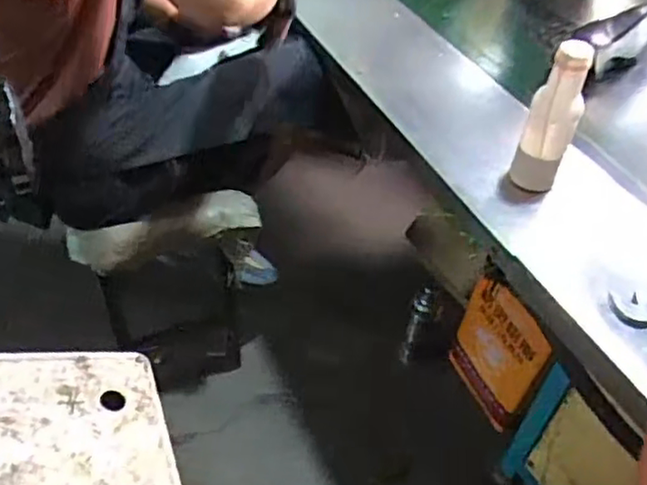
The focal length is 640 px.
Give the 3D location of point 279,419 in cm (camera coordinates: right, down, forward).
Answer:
(-9.6, 39.0, 139.5)

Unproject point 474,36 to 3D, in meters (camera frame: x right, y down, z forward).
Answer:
(0.498, -0.682, 2.097)

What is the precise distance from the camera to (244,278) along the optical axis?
51.23 inches

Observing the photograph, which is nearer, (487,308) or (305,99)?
(305,99)

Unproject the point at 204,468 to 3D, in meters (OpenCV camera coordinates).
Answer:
(-0.239, 0.453, 1.272)

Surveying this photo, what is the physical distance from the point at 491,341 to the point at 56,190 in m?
0.904

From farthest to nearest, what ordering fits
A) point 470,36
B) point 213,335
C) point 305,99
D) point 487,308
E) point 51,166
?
point 470,36
point 213,335
point 487,308
point 305,99
point 51,166

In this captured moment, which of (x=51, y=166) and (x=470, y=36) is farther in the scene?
(x=470, y=36)

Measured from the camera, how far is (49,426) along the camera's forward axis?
499 millimetres

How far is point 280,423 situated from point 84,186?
66.3 cm

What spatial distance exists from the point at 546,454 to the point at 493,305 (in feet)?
1.016

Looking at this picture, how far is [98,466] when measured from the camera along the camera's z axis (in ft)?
1.616

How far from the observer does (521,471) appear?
4.079 ft

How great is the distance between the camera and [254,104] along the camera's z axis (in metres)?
1.177

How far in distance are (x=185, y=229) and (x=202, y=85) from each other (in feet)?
0.824

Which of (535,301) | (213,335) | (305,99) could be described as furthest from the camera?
(213,335)

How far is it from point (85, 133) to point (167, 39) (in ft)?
0.808

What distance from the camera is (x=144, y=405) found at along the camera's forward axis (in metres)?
0.554

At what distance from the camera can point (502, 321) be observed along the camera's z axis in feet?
4.236

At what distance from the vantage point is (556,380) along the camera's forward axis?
1076 mm

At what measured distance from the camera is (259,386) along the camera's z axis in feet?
4.647

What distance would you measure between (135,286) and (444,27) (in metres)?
1.216

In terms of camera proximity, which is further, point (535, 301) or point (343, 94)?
point (343, 94)
